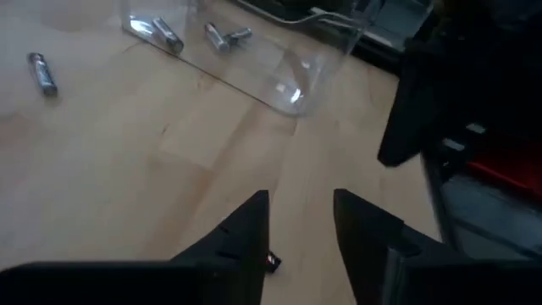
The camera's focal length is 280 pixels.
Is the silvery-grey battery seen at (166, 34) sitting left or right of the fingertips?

Left

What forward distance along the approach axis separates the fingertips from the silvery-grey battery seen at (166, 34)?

22.0 centimetres

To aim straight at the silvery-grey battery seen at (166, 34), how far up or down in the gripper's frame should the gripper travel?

Up by 7.7 centimetres

